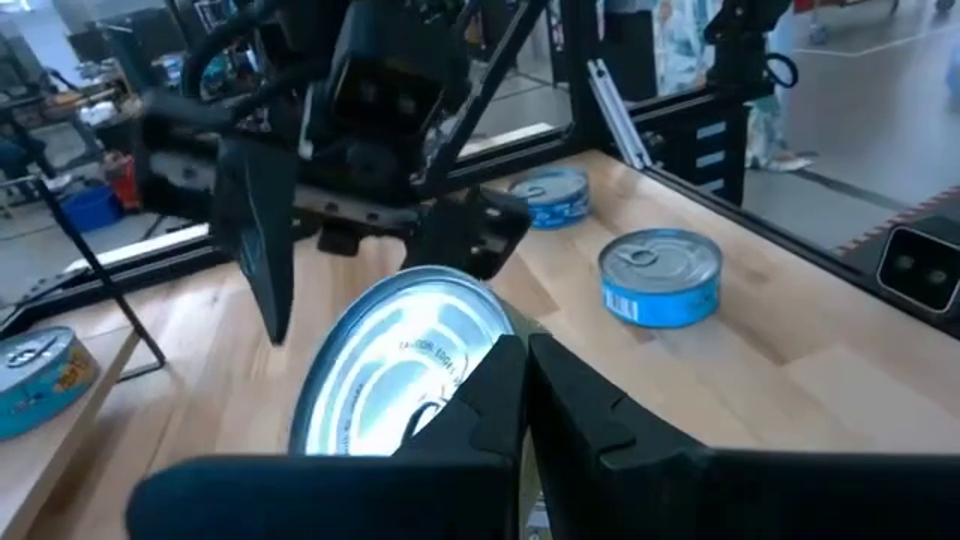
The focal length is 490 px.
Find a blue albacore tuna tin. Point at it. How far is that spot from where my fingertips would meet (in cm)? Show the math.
Where the fingertips would meet: pixel (528, 359), depth ≈ 11.0 cm
Blue albacore tuna tin: pixel (662, 263), depth ≈ 34.6 cm
Ahead = object depth - fingertip depth = 34.6 - 11.0 = 23.6 cm
Right of the fingertips ≈ 11.8 cm
Down from the fingertips ≈ -2.7 cm
Total distance = sqrt(ahead^2 + right^2 + down^2) = sqrt(23.6^2 + 11.8^2 + (-2.7)^2) = 26.5 cm
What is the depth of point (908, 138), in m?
2.322
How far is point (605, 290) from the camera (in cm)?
35.2
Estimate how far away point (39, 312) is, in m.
0.562
